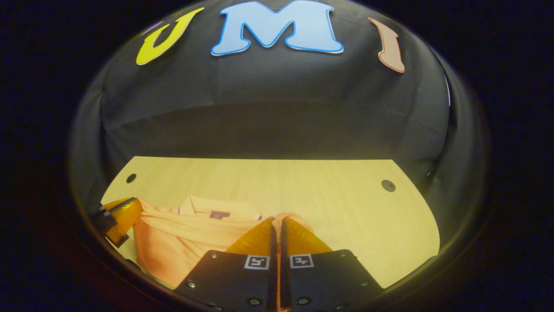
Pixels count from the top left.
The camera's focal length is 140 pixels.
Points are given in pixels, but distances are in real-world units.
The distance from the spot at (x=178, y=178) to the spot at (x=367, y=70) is 62.4 centimetres.
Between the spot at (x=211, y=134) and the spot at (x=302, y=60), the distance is 32.7 centimetres.
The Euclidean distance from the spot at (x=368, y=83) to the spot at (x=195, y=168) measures 56.3 centimetres.
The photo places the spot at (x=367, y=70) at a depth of 24.1 centimetres.
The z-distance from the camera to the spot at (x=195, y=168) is 34.8 centimetres.
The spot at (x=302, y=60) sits 24.5 centimetres from the camera.
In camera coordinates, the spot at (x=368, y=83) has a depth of 26.6 centimetres.
